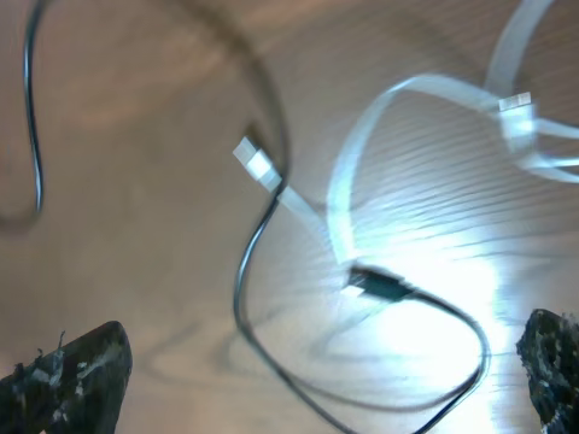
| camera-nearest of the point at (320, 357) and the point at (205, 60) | the point at (205, 60) |
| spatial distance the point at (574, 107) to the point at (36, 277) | 465 millimetres |
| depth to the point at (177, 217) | 313 millimetres |
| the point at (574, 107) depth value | 196 millimetres |
